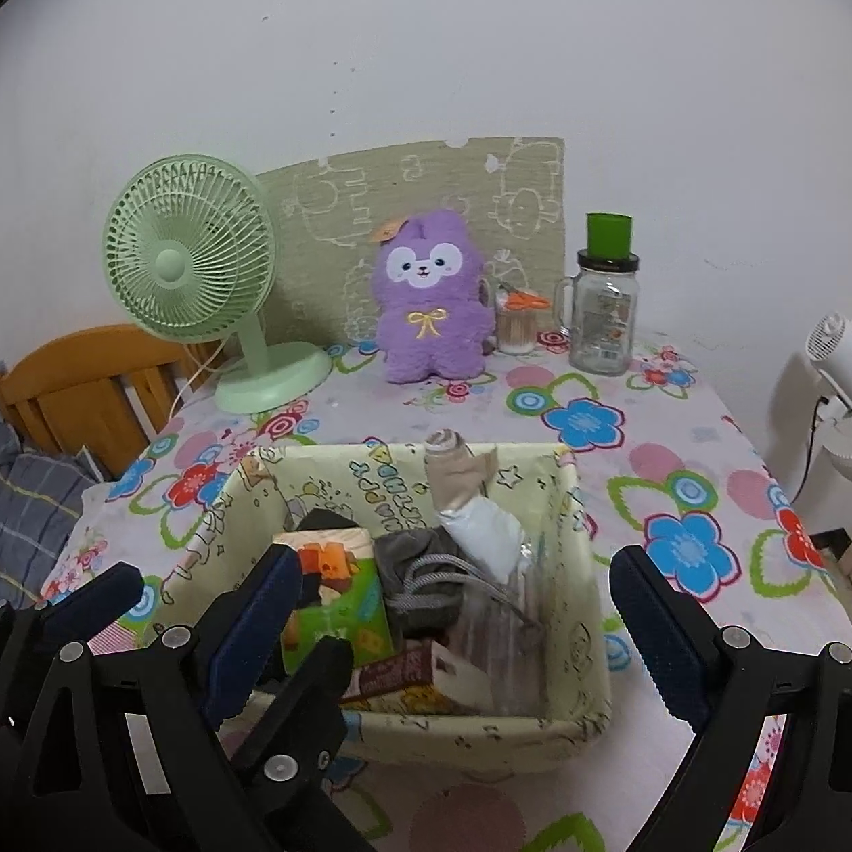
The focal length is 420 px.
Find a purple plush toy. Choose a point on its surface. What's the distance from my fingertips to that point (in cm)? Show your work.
Where the fingertips would meet: at (458, 551), depth ~ 12.9 cm
Purple plush toy: at (433, 321), depth ~ 46.3 cm
Forward = object depth - fingertip depth = 46.3 - 12.9 = 33.4 cm
Right of the fingertips ~ -2.5 cm
Down from the fingertips ~ -16.7 cm
Distance = sqrt(forward**2 + right**2 + down**2) = sqrt(33.4**2 + (-2.5)**2 + (-16.7)**2) = 37.4 cm
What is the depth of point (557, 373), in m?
0.489
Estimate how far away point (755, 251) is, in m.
0.485
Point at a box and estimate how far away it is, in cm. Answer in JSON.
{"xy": [373, 484], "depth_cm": 24.3}
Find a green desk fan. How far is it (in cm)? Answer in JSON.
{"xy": [189, 233], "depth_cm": 31.1}
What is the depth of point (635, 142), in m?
0.422
